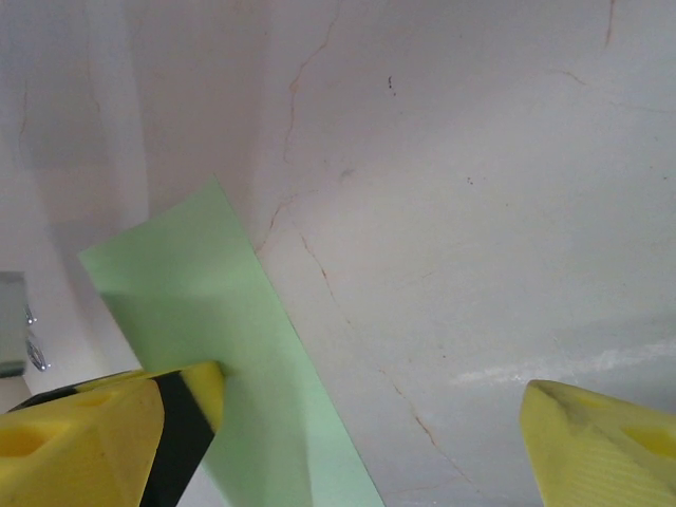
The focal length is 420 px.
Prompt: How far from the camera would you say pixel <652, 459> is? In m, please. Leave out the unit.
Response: 0.061

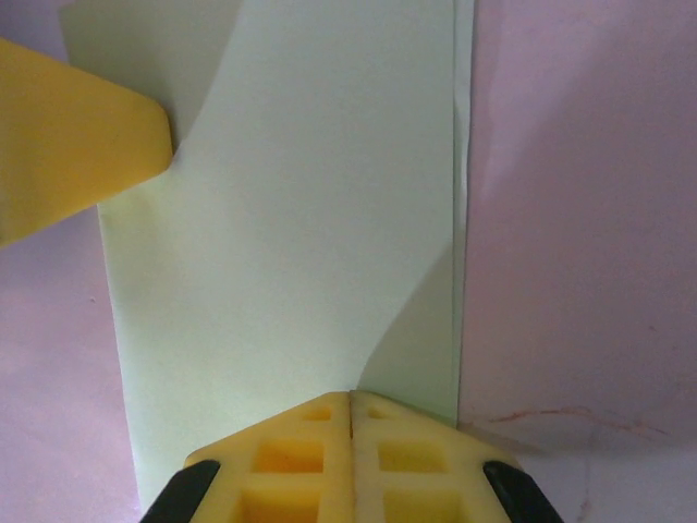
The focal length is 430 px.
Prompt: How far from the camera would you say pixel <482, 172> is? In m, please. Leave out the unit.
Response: 0.069

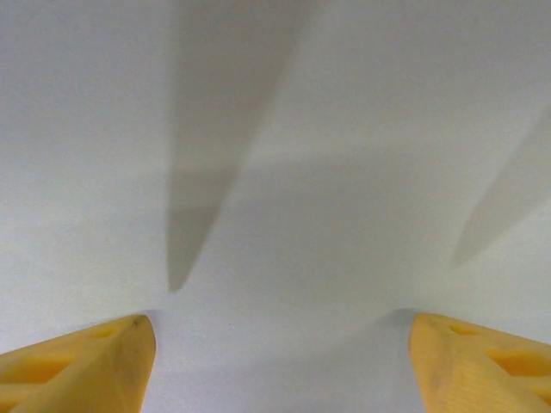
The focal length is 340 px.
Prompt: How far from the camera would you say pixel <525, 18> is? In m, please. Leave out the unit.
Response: 0.072

